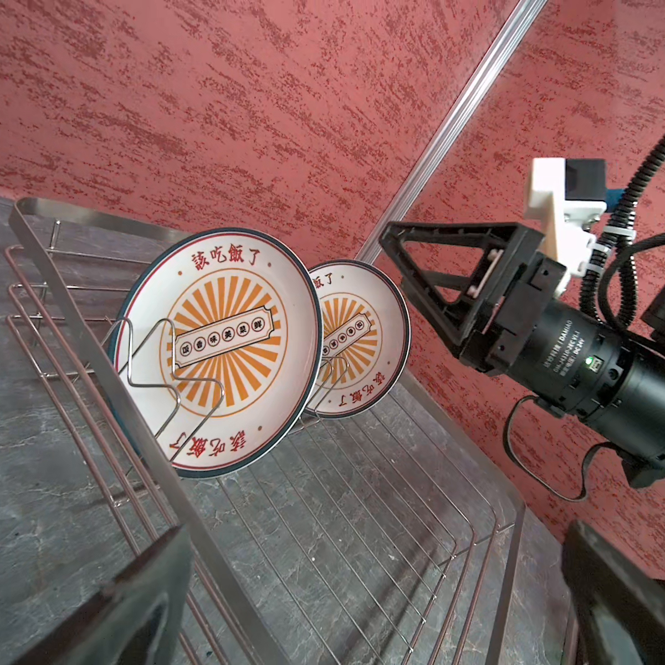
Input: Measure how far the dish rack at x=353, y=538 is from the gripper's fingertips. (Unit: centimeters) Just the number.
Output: 30
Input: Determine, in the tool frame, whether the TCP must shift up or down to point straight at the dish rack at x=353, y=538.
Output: down
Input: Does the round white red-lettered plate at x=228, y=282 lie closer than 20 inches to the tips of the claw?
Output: Yes
